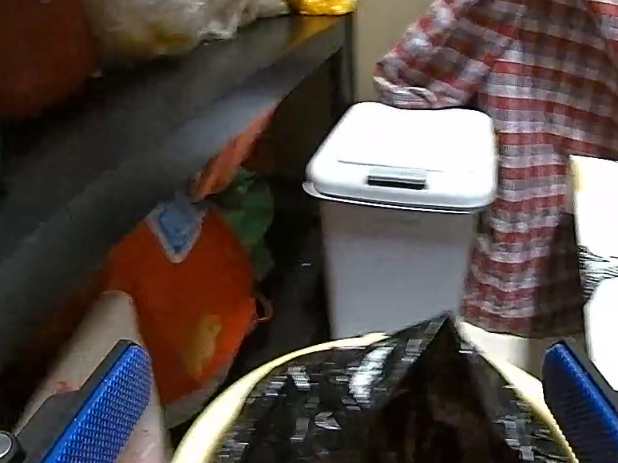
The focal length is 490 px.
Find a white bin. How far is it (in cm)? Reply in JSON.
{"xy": [402, 183], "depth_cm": 47.4}
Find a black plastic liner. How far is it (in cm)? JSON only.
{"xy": [402, 421], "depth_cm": 30.4}
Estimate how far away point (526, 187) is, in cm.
65.3
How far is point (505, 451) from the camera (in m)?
0.282
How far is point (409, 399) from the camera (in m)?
0.300
